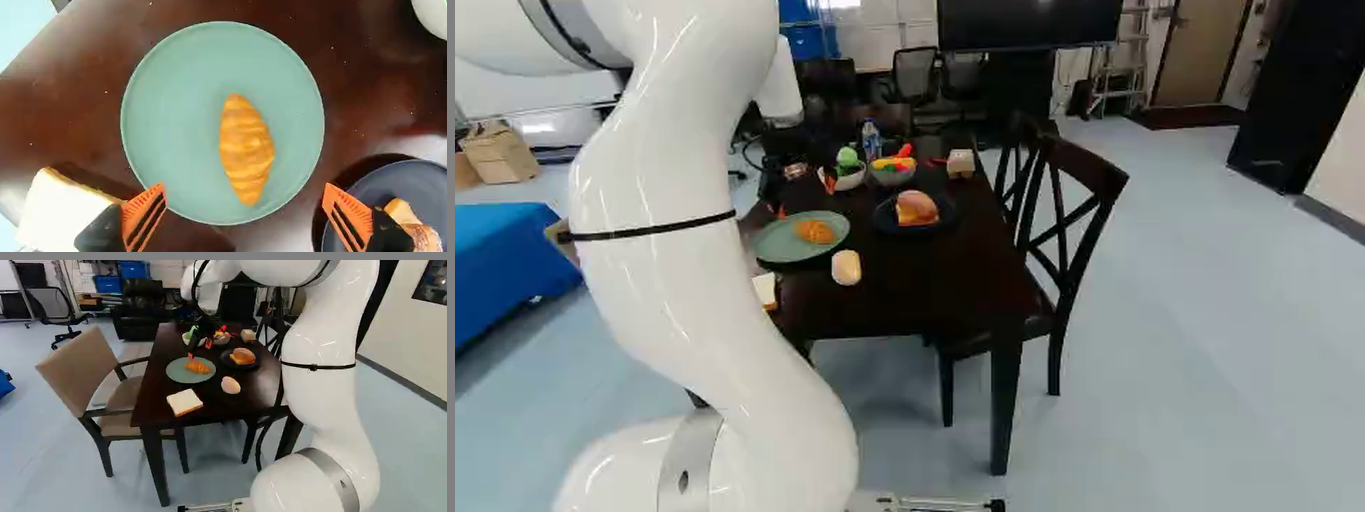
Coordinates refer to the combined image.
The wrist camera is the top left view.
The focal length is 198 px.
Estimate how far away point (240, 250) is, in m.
0.301
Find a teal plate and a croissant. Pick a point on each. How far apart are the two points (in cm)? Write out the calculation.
Teal plate: at (171, 82), depth ≈ 24.2 cm
Croissant: at (247, 150), depth ≈ 23.0 cm
Offset in the image plane ≈ 12.4 cm
Depth offset = 24.2 − 23.0 = 1.2 cm
Distance = √(offset in the image plane² + depth offset²) = √(12.4² + 1.2²) = 12.5 cm
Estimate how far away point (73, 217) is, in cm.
25.2
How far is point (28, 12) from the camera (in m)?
0.815
